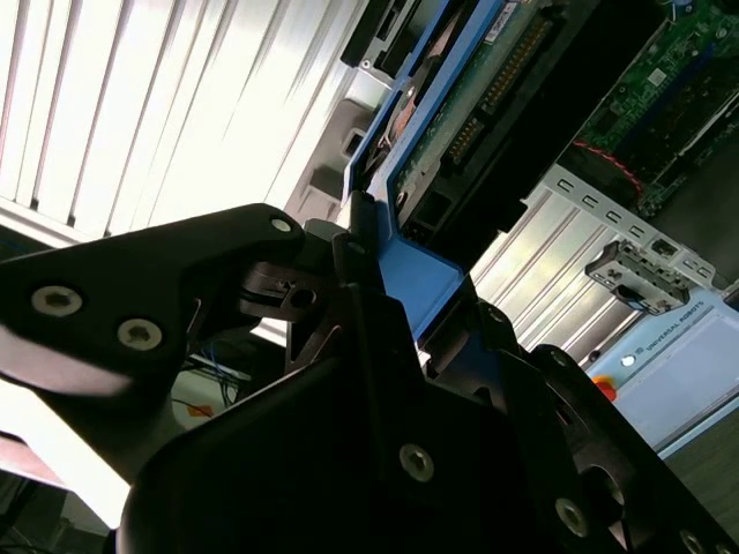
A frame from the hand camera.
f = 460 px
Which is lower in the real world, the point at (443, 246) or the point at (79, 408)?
The point at (443, 246)

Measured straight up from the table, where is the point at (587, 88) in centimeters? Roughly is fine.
34 cm

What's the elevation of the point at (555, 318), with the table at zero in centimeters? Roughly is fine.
0 cm

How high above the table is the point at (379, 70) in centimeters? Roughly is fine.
17 cm

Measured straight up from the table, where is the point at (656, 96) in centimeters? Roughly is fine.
2 cm

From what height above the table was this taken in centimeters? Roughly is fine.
46 cm

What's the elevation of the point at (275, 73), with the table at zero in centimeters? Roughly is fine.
0 cm

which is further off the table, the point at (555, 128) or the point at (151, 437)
The point at (151, 437)

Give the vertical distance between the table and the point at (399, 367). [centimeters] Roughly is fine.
40 cm

